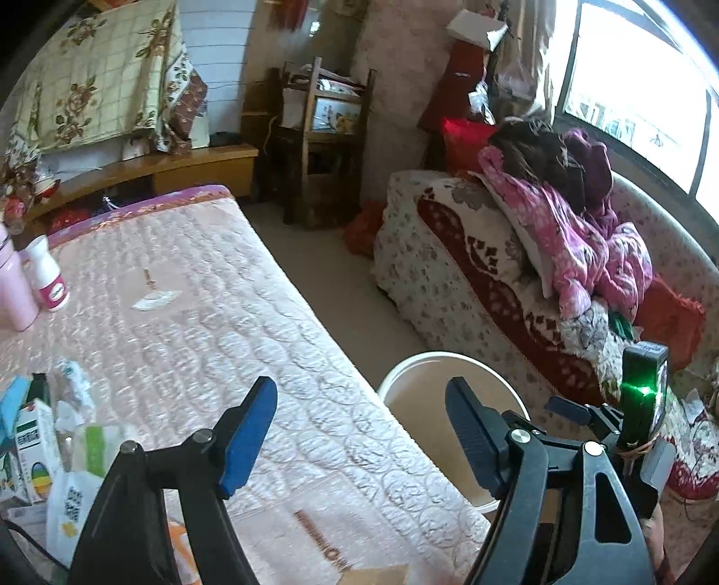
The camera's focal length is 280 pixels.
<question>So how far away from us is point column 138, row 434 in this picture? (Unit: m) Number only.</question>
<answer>0.17</answer>
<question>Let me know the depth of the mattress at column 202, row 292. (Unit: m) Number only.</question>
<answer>0.31</answer>
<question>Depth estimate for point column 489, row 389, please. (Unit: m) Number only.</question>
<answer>0.42</answer>
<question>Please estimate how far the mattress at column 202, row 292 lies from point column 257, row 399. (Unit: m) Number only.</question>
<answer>0.28</answer>
